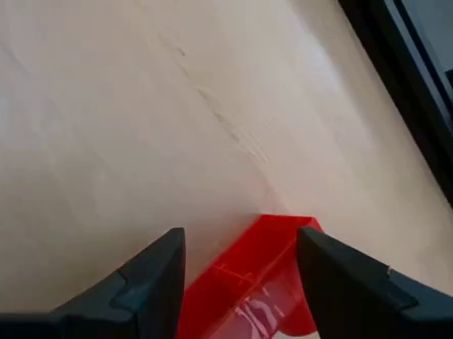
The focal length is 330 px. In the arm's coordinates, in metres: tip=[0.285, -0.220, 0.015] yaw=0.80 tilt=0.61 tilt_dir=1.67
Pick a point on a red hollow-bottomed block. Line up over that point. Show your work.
Red hollow-bottomed block: at (243, 299)
Going straight down, the gripper lands at: (206, 238)
Gap right in the picture ≈ 0.000 m
Gap up in the picture ≈ -0.017 m
Picture right, in the arm's axes = (cos(yaw), sin(yaw)) = (cos(0.80), sin(0.80)) = (0.697, 0.717)
Picture up, in the arm's axes = (-sin(yaw), cos(yaw)) = (-0.717, 0.697)
Move = gap right × picture right + gap up × picture up = 0.000 × (0.697, 0.717) + (-0.017) × (-0.717, 0.697) = (0.012, -0.012) m
Goal = tip + move = (0.285, -0.220) + (0.012, -0.012) = (0.297, -0.232) m
Length of the move = √(0.012² + (-0.012)²) = 0.017 m
Lined up to begin with (within 0.02 m)? 0.017 < 0.02, so yes
